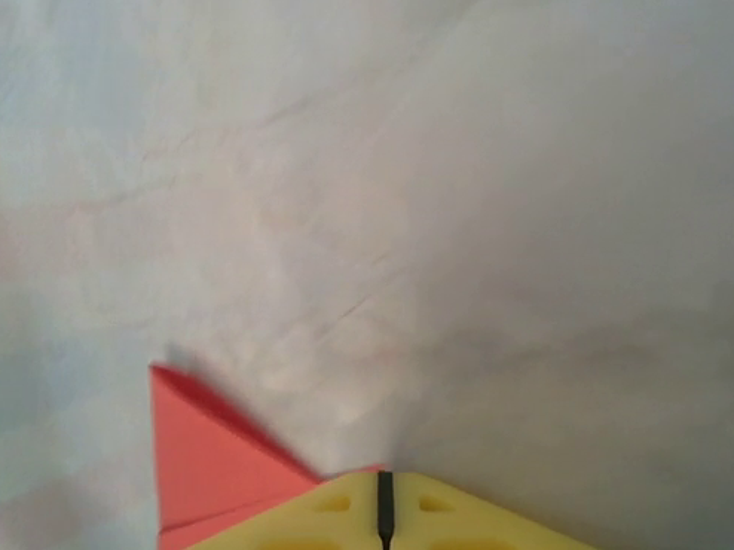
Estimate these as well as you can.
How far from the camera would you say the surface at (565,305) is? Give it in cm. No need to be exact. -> 7 centimetres
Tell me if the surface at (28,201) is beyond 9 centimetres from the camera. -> yes
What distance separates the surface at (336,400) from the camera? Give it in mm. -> 102 millimetres
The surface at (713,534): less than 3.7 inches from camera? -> yes
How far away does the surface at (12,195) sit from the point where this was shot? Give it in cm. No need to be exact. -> 19 centimetres
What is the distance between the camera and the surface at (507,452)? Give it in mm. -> 80 millimetres
